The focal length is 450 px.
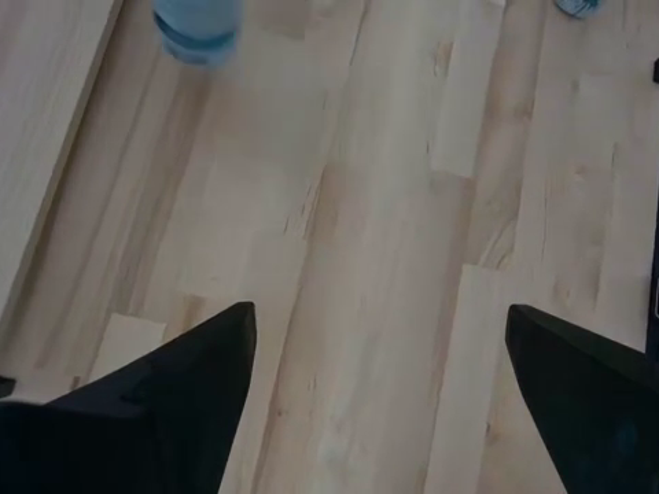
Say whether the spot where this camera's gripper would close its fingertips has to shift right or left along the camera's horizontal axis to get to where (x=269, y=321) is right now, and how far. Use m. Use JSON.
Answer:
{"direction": "left", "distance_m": 0.064}

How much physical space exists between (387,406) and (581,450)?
0.302 m

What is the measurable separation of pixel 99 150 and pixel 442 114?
11.78 inches

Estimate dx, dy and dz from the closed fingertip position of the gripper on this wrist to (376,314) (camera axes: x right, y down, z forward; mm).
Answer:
(25, 38, 267)

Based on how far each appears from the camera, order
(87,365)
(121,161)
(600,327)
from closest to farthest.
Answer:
(87,365)
(121,161)
(600,327)

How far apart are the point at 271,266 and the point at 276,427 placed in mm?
128

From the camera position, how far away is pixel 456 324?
1.260 feet

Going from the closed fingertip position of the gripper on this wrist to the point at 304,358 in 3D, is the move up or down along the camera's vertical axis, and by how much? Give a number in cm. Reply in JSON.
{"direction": "down", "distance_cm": 7.1}

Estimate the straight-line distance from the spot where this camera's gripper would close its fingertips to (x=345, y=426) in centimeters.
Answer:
27.9

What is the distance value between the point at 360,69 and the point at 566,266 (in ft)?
0.877

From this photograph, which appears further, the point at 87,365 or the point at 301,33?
the point at 301,33

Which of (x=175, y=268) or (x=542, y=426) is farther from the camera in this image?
(x=175, y=268)

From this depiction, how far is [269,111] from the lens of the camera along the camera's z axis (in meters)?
0.391

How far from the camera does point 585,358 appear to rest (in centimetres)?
7.7

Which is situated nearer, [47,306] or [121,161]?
[47,306]

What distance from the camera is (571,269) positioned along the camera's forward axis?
0.408m

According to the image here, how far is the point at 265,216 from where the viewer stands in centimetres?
37.6

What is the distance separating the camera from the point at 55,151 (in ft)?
1.044

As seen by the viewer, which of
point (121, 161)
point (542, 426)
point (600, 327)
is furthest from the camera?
point (600, 327)

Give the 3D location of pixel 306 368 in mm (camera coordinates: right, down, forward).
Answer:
(-18, 99, 362)

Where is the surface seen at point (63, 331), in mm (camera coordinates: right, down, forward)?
(-200, 64, 343)

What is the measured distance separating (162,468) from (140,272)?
322 mm

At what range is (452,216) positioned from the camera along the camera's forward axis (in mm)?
399

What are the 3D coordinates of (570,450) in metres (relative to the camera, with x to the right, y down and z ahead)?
(0.046, 0.039, 0.082)

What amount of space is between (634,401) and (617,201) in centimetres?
43.8

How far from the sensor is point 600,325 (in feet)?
1.323

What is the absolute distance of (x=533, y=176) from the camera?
1.368 ft
